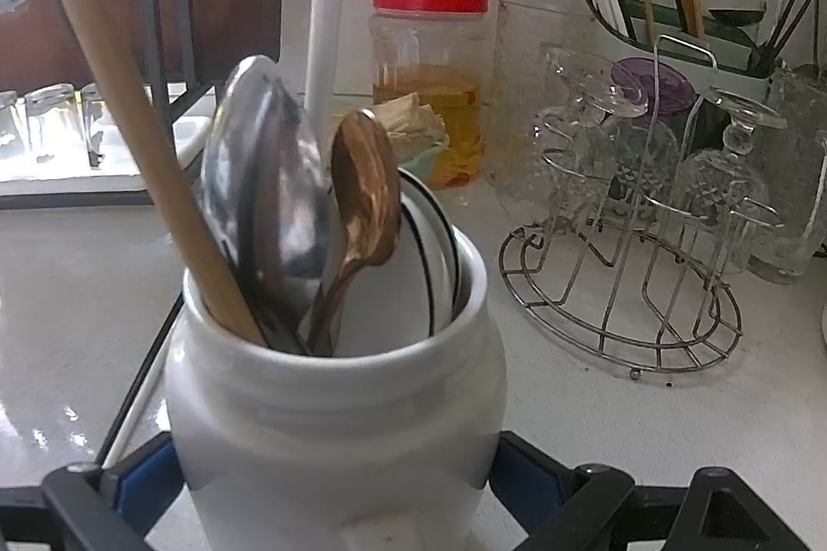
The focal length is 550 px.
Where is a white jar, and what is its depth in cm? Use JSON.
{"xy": [344, 472], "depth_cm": 9.0}
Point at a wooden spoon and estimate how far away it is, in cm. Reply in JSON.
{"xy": [364, 169], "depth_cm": 9.4}
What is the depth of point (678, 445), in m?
0.224
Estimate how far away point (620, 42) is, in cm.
33.5
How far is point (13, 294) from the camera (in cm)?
32.7
